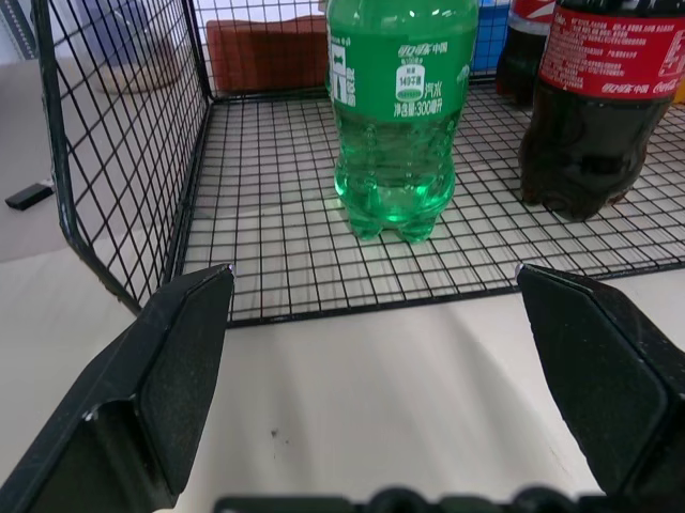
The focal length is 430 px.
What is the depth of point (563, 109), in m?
0.195
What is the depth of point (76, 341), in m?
0.186
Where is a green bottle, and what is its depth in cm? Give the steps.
Location: (401, 119)
Opposite edges: (336, 121), (457, 121)
Size in the image = 457 - 336 = 121 px
Real size ≈ 5.2 cm
Distance = focal length × real size / size in the image = 430 × 5.2 / 121 = 18.5 cm
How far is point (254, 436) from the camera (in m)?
0.151
